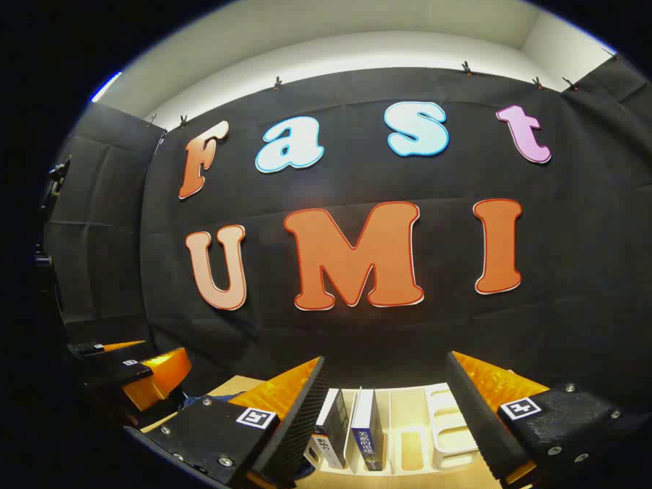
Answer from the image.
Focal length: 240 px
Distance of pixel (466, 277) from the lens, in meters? roughly 0.576m
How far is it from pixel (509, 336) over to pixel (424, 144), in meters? roughly 0.778m
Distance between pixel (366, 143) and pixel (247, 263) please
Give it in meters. roughly 0.552m
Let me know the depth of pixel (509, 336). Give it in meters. roughly 0.543m
